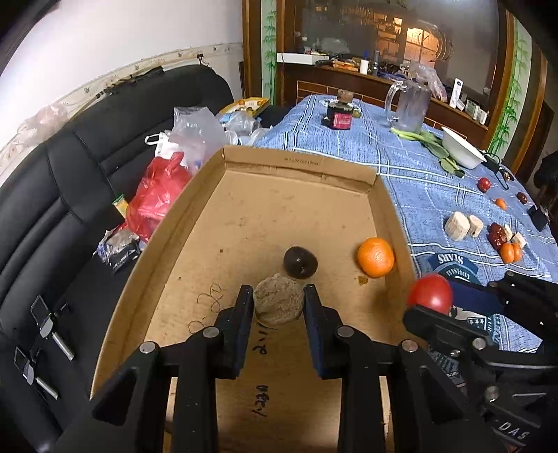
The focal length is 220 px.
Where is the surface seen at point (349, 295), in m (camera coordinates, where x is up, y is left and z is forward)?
(-0.051, -0.060, 0.167)

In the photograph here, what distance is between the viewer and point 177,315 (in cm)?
14.2

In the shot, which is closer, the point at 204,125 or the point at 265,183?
the point at 265,183

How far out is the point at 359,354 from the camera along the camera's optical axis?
0.063 metres

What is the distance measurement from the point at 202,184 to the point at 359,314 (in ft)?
0.645

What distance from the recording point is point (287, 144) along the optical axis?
1.062 ft

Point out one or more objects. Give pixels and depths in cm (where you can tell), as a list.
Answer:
- shallow cardboard tray (300, 167): 25.6 cm
- beige cut chunk (278, 304): 10.0 cm
- black sofa (70, 195)
- dark round fruit (300, 262): 16.0 cm

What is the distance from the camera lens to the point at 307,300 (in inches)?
3.98

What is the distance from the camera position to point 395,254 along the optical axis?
179 mm

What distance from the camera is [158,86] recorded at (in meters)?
0.703

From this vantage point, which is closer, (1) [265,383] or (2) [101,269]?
(1) [265,383]

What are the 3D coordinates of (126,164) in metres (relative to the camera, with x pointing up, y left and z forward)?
(0.282, 0.605, 0.665)

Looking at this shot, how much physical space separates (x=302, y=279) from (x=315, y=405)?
0.328 feet

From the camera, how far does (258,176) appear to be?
0.267 m

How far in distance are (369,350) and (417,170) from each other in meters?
0.333

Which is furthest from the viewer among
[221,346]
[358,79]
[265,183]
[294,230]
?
[358,79]

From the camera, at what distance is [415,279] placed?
0.144m

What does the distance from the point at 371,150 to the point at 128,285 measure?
0.360m
